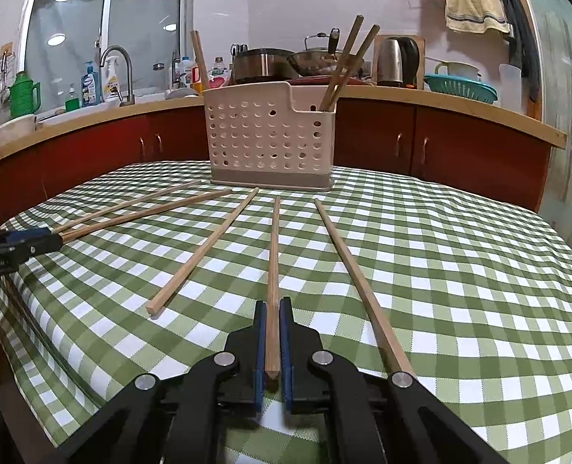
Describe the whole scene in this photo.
A black gripper reaches over a table with a green and white checked cloth, where several wooden sticks lie loose. A beige holder with small holes stands at the far side with a few sticks in it. Behind it is a kitchen counter with dark red cabinets, cookware, bottles and a tap.

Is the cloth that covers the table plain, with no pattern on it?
No, it's checked.

Find the depth of the sink tap located at 130,83.
The camera sees the sink tap located at 130,83 at a depth of 93.4cm.

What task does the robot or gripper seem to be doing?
Putting wooden sticks into a holder

How far is the spot at pixel 234,36 from where the picture was taken?
The distance from the camera to the spot at pixel 234,36 is 134.8cm.

